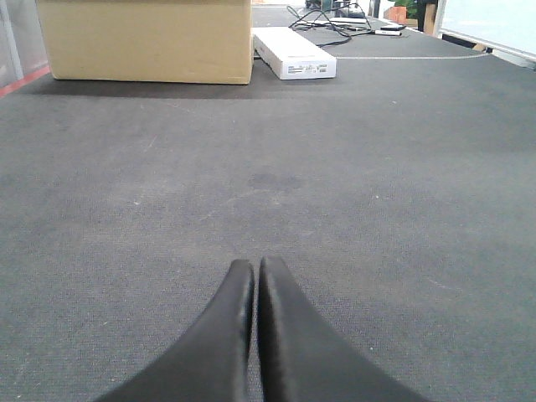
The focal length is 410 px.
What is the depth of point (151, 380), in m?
0.062
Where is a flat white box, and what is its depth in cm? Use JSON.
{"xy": [293, 54], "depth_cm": 104.8}
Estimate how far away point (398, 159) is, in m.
0.592
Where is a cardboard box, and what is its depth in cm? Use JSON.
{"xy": [146, 38], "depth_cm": 90.9}
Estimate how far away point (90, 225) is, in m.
0.431
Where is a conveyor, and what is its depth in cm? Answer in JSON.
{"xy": [336, 167], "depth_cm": 56.6}
